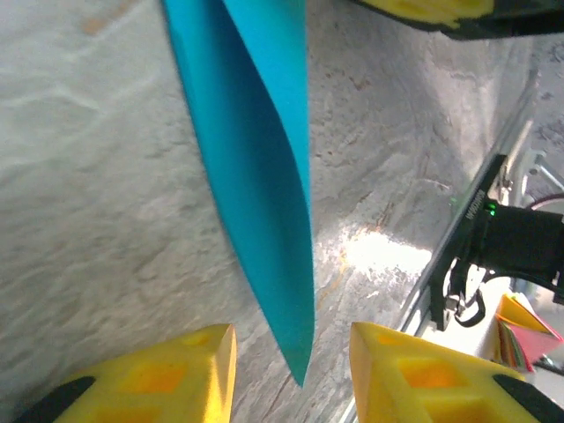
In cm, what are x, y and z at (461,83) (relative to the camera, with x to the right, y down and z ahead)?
(11.5, -8.5, 22.5)

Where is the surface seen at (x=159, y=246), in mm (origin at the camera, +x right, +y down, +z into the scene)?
(-29, 8, 80)

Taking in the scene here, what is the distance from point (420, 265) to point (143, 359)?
20.4 cm

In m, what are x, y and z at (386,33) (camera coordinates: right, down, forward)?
(0.041, -0.072, 0.139)

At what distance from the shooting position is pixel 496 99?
12.32 inches

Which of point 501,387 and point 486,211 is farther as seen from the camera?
point 486,211

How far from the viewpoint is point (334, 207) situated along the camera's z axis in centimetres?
13.5

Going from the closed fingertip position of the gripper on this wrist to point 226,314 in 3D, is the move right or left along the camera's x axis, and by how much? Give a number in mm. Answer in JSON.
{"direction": "left", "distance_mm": 19}

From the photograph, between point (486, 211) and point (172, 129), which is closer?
point (172, 129)

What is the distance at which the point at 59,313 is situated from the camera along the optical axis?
0.07 meters

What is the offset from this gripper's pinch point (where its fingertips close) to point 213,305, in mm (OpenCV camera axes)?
(-21, -9, 3)

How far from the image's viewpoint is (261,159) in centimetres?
9.2

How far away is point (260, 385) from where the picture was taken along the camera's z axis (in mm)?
120

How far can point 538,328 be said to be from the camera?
1.922 feet

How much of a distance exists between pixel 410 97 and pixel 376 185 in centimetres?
4.9

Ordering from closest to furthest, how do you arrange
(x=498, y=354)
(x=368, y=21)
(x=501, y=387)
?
(x=501, y=387) < (x=368, y=21) < (x=498, y=354)

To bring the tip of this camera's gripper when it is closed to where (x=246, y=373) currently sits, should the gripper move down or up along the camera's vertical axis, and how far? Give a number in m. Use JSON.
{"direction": "down", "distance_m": 0.018}

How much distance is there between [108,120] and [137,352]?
0.05 m

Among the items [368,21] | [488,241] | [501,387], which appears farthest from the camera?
[488,241]

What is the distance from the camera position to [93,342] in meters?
0.07

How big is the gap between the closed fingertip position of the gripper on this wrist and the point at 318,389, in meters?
0.08

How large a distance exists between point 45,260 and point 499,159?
403mm

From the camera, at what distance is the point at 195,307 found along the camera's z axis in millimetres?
91

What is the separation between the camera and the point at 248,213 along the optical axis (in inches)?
3.71

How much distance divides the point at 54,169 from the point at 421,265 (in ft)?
0.74

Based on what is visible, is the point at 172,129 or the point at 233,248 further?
the point at 233,248
